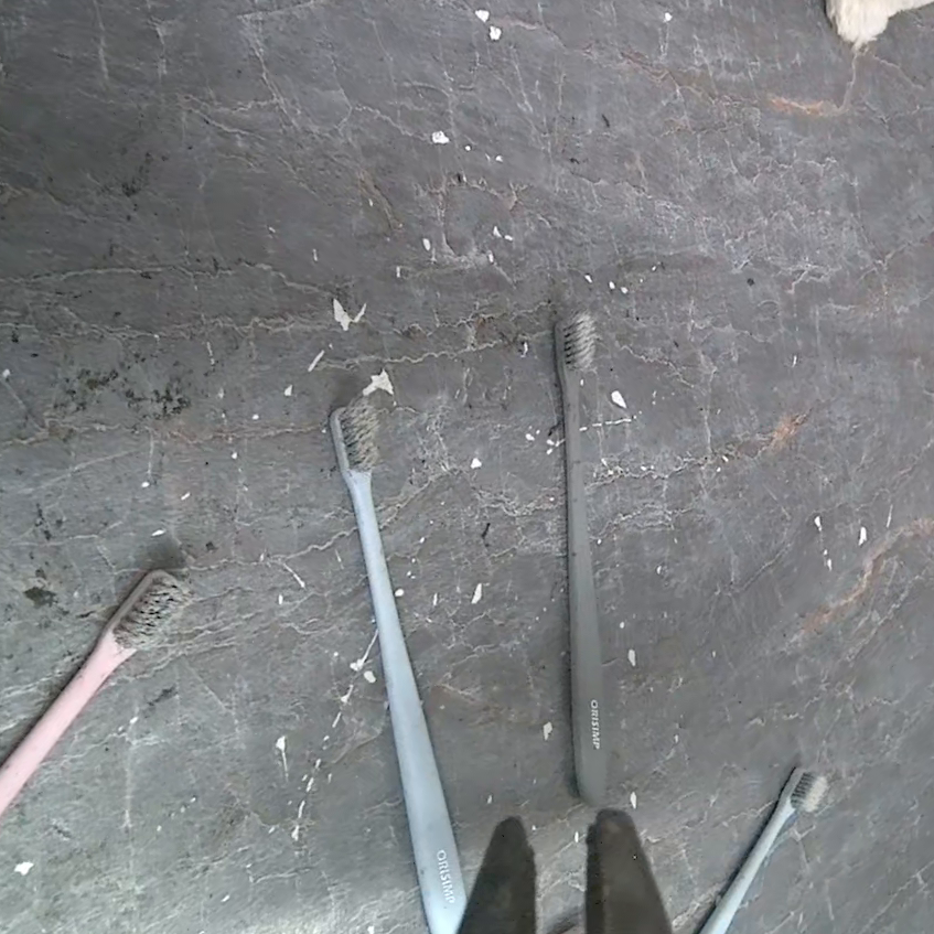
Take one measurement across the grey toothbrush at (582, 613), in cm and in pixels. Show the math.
True size ≈ 18.4 cm
Opposite edges: (575, 315), (588, 802)
Size in pixels = √((588 - 575)² + (802 - 315)²) = 487 px
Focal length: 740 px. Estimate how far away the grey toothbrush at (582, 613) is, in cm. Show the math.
Depth = focal length × true size / size in pixels = 740 × 18.4 / 487 = 28.0 cm
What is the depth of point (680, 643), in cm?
34.0
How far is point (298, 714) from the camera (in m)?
0.232
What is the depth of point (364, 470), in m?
0.239
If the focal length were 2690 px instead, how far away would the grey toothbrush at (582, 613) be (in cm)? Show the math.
Depth = focal length × true size / size in pixels = 2690 × 18.4 / 487 = 101.6 cm
